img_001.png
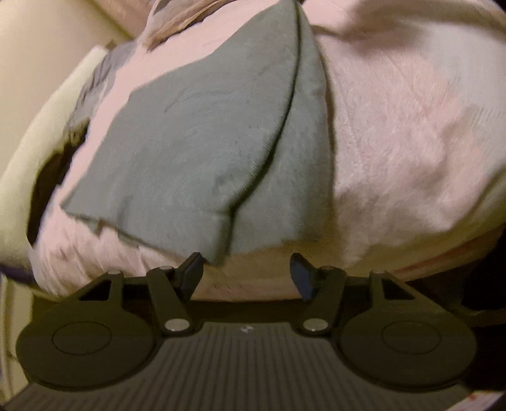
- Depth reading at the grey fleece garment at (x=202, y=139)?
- 240 millimetres
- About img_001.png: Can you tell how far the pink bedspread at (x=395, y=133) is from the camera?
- 147 millimetres
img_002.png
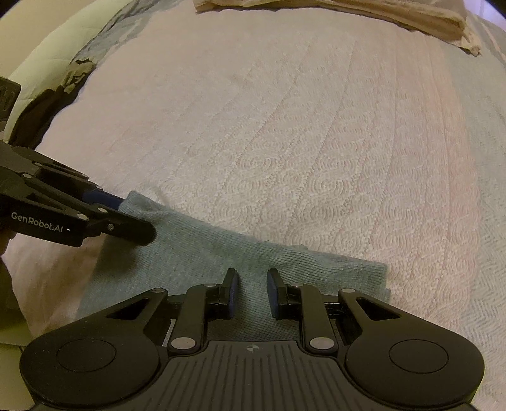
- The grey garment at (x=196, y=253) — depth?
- 148 millimetres
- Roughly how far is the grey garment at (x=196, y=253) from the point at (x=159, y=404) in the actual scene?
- 117 millimetres
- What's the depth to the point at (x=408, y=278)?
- 143 millimetres
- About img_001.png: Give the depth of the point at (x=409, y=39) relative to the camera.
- 176 millimetres
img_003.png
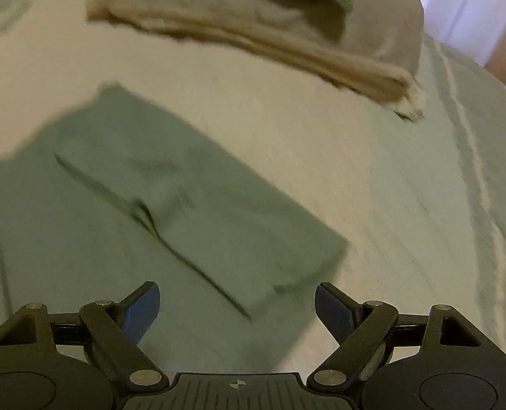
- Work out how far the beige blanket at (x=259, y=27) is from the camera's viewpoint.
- 512 millimetres
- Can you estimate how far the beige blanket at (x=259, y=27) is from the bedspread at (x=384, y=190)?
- 366 millimetres
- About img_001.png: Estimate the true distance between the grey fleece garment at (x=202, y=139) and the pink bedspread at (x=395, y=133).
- 183 millimetres
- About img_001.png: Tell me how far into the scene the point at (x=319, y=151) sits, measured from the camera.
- 162 millimetres
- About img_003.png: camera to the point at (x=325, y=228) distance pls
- 351 millimetres
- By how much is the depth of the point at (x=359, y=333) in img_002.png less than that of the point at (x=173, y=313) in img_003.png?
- 195 millimetres
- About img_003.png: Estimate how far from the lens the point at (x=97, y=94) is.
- 416 millimetres
